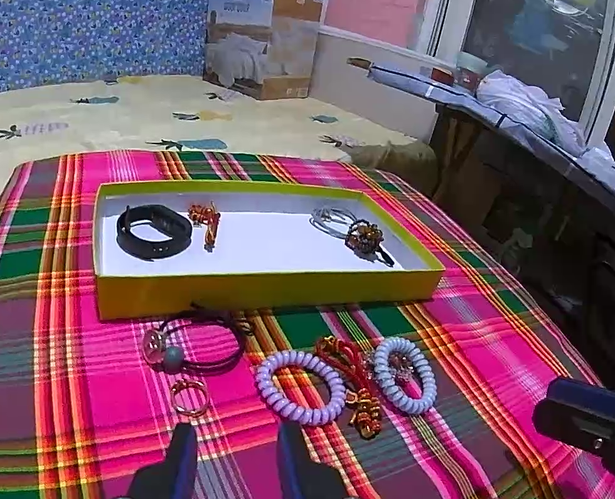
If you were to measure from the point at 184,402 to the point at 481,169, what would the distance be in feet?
4.557

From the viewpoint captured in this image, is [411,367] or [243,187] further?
[243,187]

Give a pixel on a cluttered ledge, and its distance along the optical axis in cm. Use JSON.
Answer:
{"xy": [523, 111], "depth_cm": 73.5}

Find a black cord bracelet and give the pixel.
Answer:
(200, 343)

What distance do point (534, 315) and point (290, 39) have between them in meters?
1.421

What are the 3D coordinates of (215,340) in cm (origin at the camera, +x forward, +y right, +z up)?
(22.7, -5.6, -5.5)

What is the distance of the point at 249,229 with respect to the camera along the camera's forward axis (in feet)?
1.165

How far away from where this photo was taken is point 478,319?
34.8 centimetres

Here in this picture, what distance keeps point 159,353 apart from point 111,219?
0.176m

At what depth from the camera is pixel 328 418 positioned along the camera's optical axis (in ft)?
0.639

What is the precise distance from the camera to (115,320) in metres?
0.216

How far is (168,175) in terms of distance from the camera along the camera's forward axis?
42.8cm

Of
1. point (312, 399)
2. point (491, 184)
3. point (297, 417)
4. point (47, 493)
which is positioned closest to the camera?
point (47, 493)

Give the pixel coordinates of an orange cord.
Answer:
[206,215]

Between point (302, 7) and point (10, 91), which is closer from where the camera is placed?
point (10, 91)

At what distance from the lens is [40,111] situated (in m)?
0.891

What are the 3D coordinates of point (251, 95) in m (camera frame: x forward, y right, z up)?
(1.508, -0.203, 0.648)

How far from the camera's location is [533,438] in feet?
0.743

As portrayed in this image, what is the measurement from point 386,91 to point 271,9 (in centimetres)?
54.6

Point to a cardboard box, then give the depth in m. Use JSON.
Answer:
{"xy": [266, 48], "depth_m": 1.376}

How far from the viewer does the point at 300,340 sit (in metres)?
0.249

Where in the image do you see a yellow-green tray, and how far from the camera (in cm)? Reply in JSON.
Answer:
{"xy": [272, 286], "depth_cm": 25.2}

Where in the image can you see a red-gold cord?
(357, 387)
